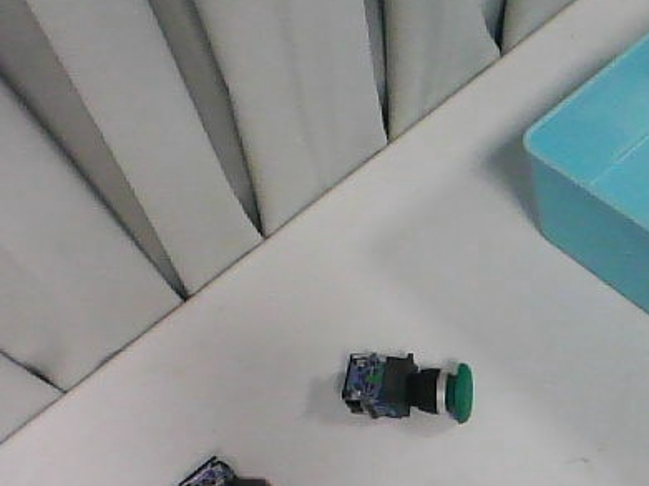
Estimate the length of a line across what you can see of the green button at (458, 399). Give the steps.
Actual span: about 3.5 cm
Opposite edges: (458, 365), (458, 422)
Apparent span = 422 - 365 = 57 px
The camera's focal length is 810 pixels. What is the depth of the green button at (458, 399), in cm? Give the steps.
Depth = focal length * actual span / apparent span = 810 * 3.5 / 57 = 49.7 cm
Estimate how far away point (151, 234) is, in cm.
53.8
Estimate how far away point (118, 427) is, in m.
0.597
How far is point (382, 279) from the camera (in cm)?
59.1
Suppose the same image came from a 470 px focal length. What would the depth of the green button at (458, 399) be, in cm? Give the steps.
Depth = focal length * actual span / apparent span = 470 * 3.5 / 57 = 28.9 cm
